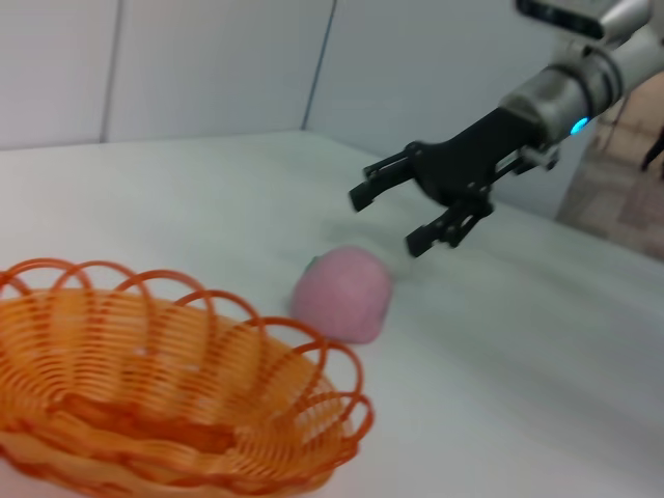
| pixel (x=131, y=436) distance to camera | 25.5 centimeters |
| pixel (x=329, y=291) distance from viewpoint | 35.5 centimeters |
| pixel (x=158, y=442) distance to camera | 25.4 centimeters |
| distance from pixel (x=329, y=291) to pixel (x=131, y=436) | 13.8 centimeters |
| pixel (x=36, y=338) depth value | 27.4 centimeters |
